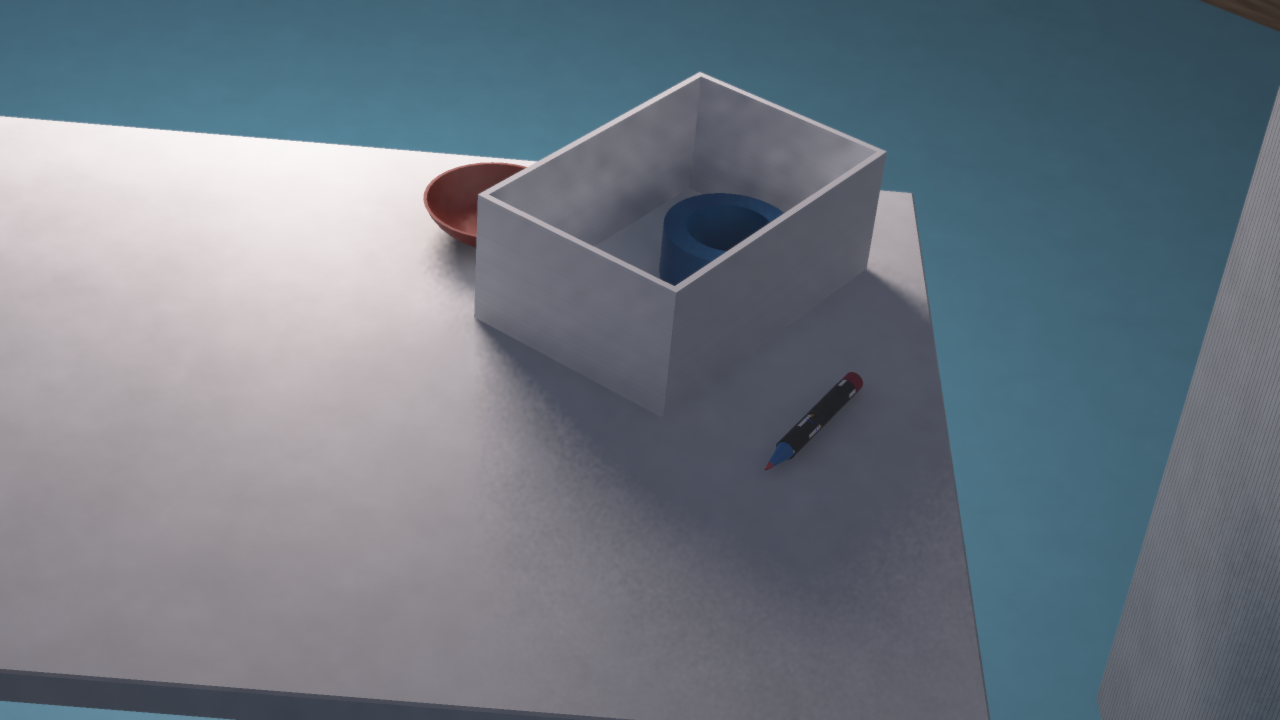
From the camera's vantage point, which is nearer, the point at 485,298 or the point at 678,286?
the point at 678,286

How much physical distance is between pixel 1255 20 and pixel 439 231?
2506 millimetres

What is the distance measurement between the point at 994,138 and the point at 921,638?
207.7cm

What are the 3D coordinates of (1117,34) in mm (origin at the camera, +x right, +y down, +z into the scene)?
(899, -613, 3687)

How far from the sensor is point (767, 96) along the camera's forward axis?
3.383 m

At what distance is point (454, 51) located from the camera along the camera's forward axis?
343.1cm

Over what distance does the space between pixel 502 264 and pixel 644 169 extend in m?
0.220

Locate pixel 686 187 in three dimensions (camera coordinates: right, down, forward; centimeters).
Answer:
(4.3, -16.1, 182.7)

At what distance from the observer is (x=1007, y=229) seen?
3.084 metres

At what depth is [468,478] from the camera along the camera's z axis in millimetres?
1470

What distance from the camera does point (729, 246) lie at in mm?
1745

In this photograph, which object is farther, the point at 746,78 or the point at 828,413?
the point at 746,78

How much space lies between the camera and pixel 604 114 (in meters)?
3.288

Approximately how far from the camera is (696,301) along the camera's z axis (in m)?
1.510

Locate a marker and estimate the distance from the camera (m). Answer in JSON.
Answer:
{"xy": [816, 419], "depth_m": 1.536}

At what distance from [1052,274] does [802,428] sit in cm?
155.9

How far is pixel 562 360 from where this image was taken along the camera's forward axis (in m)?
1.594

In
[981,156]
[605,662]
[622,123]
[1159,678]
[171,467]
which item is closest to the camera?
[605,662]
